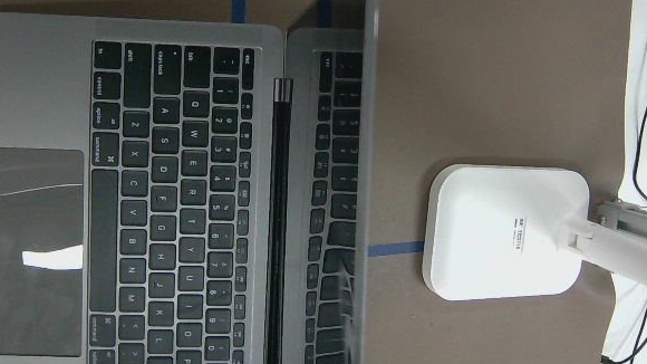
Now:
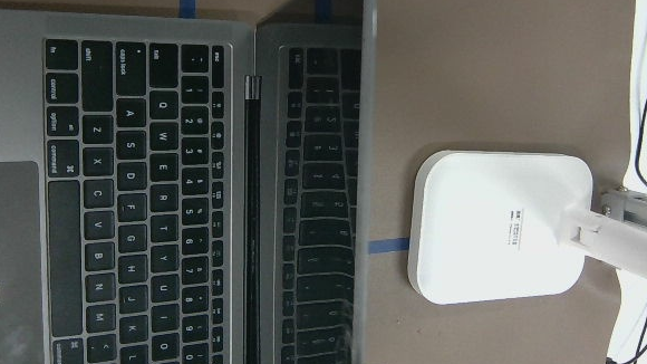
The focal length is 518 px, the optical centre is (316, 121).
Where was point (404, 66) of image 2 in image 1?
[421, 90]
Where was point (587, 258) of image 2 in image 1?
[584, 262]
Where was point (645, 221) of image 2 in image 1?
[636, 230]
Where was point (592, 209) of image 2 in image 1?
[589, 218]
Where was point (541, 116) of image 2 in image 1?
[543, 134]
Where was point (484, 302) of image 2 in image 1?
[490, 300]
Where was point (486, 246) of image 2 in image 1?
[493, 250]
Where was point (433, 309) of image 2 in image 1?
[444, 305]
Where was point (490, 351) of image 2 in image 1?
[495, 344]
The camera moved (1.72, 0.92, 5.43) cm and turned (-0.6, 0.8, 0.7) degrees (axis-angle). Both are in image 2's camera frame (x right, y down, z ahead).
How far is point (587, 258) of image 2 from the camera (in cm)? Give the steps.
Same point in image 1: (584, 262)
Lens distortion: small
Without the rotation = (584, 262) rotated by (0.6, -0.8, -0.7) degrees = (576, 252)
Shift in x = 576 − 587 = -11 px
Pixels from centre = 576 − 316 = 260 px
Depth = (focal length × move right − pixels from centre × move ahead) ÷ shift = (518 × 1.72 − 260 × 5.43) ÷ (-11) = (890.96 − 1411.8) ÷ (-11) = -520.84 ÷ (-11) = 47.3 cm
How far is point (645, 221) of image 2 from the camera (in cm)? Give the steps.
Same point in image 1: (636, 230)
Lens distortion: small
Without the rotation = (636, 230) rotated by (0.6, -0.8, -0.7) degrees = (627, 220)
Shift in x = 627 − 645 = -18 px
Pixels from centre = 627 − 316 = 311 px
Depth = (focal length × move right − pixels from centre × move ahead) ÷ shift = (518 × 1.72 − 311 × 5.43) ÷ (-18) = (890.96 − 1688.73) ÷ (-18) = -797.77 ÷ (-18) = 44.3 cm
